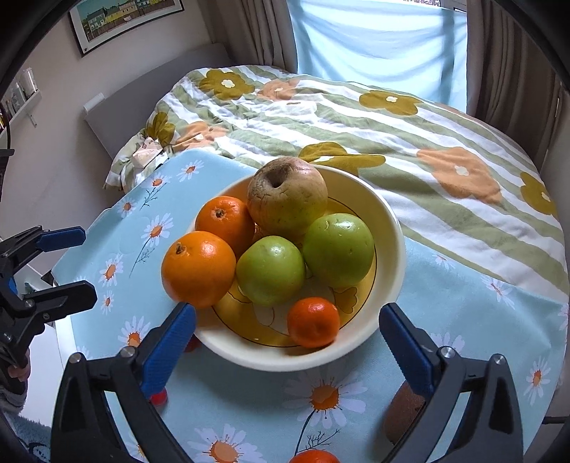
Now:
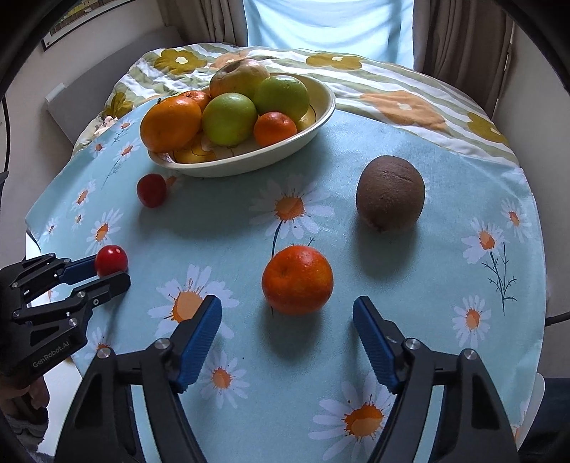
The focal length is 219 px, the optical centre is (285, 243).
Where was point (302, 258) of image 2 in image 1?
out of view
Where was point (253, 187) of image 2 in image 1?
hidden
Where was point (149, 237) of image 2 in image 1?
[184, 378]
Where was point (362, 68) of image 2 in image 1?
[418, 114]
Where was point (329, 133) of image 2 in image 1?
hidden
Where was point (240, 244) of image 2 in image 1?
[273, 422]
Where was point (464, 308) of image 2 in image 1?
out of view
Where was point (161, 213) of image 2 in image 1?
[195, 358]
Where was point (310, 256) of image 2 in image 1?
out of view
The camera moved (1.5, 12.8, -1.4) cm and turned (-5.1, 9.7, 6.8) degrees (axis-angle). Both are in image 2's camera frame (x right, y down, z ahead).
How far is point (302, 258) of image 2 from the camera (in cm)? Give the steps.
Match in image 1: out of view, so can't triangulate
Depth ≈ 10.9 cm
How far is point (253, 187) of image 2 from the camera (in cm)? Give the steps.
Match in image 1: hidden, so can't triangulate
Depth ≈ 17.5 cm
